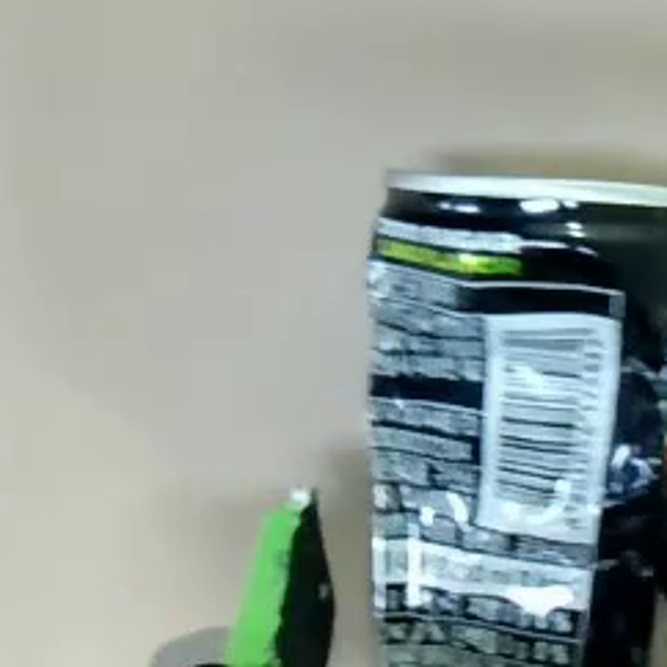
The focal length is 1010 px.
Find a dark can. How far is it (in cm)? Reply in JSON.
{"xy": [544, 310], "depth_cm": 12.3}
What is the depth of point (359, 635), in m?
0.180
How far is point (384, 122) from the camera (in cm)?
17.0
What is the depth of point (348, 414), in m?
0.177
